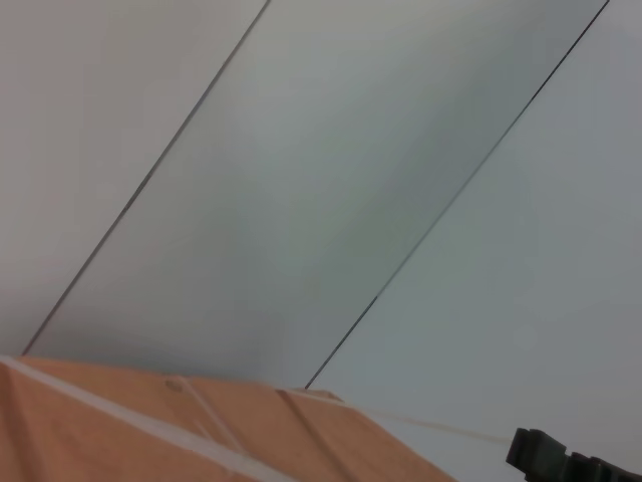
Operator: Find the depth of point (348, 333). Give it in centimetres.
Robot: 80.1 centimetres
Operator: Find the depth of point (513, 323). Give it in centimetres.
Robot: 70.7 centimetres
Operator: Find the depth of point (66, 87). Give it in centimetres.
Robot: 50.4 centimetres
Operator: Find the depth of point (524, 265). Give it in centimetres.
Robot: 71.4 centimetres
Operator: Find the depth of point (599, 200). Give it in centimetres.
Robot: 68.9 centimetres
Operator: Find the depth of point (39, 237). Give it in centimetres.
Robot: 55.4 centimetres
